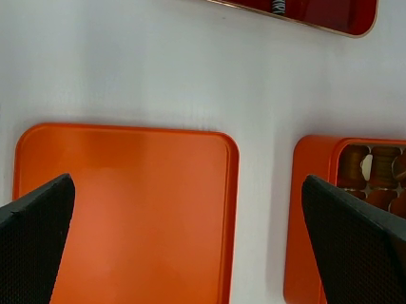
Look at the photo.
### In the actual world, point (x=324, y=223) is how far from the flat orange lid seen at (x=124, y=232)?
8.7 inches

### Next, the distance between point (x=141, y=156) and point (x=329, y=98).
8.2 inches

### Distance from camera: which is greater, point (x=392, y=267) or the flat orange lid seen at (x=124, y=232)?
The flat orange lid seen at (x=124, y=232)

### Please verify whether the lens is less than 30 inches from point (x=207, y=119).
Yes

